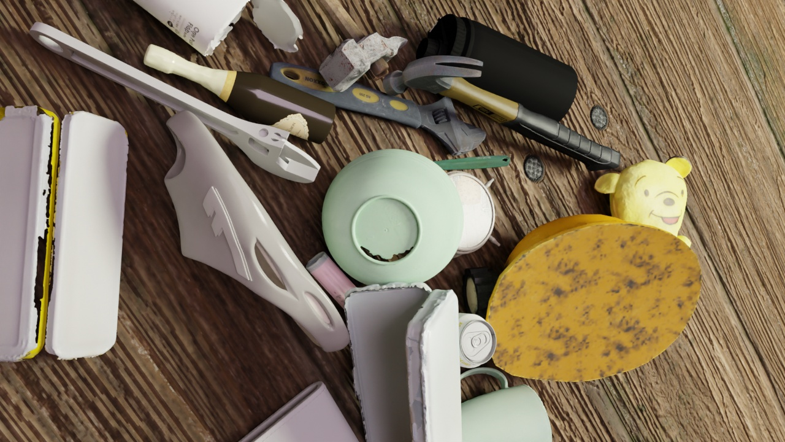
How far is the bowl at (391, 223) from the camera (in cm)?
56.3
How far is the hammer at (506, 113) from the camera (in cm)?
66.6
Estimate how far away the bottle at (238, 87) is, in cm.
55.7
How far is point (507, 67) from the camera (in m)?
0.636
